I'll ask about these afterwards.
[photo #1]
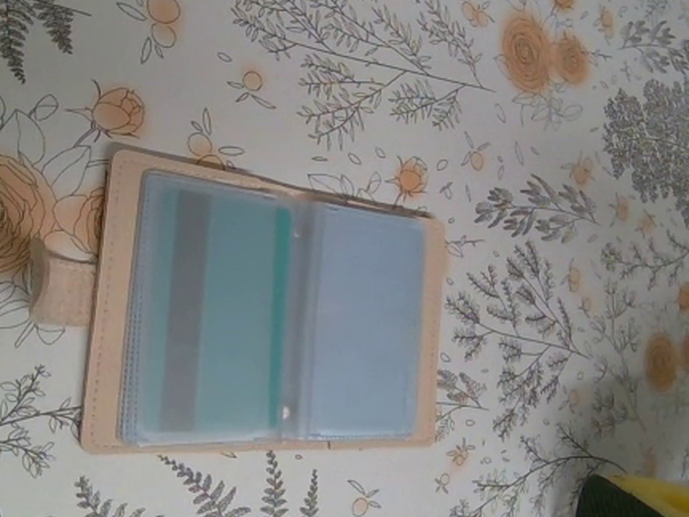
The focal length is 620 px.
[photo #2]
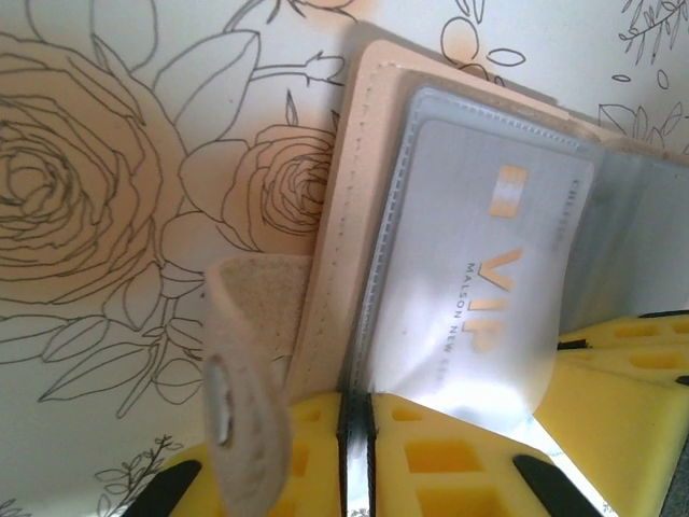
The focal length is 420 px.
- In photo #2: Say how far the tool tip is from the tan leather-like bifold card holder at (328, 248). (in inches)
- Looks like 1.5 inches.
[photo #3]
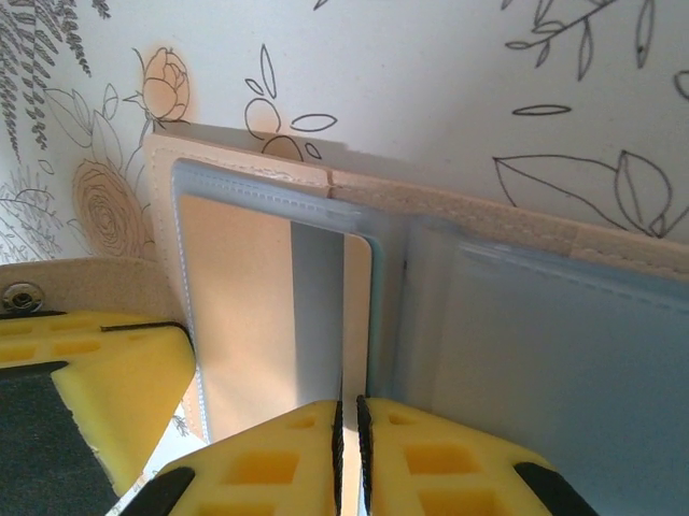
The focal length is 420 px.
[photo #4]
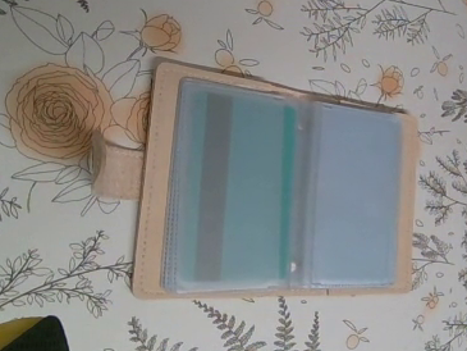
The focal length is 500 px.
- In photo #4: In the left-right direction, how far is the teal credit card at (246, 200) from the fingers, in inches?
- 0.9 inches left, approximately.
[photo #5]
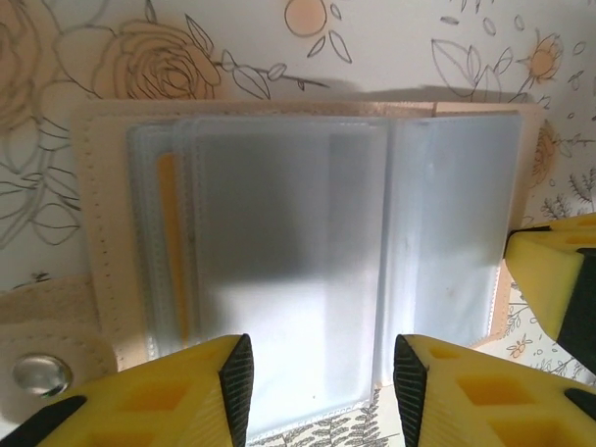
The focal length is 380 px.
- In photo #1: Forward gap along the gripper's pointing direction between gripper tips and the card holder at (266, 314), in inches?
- Around 5.6 inches to go.
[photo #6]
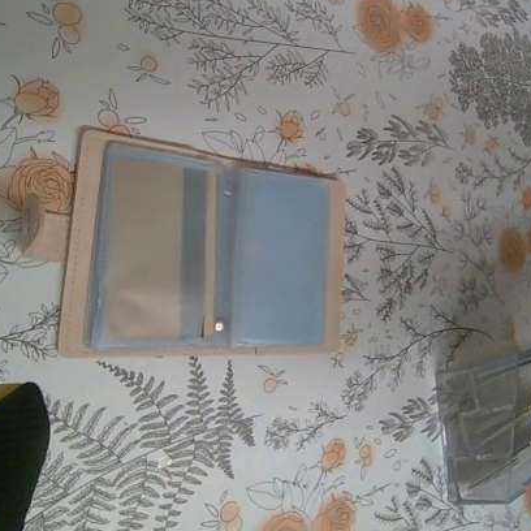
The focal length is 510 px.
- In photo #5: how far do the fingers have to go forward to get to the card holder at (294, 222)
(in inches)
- 0.9 inches ahead.
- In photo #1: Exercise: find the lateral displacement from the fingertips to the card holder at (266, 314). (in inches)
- Best guess: 0.2 inches left.
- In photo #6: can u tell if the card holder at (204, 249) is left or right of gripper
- Left!
